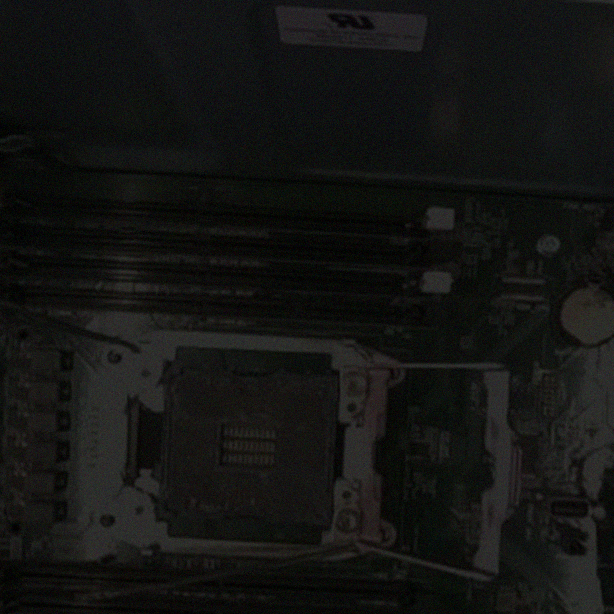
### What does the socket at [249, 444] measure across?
87 mm

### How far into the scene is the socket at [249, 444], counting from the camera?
269 mm

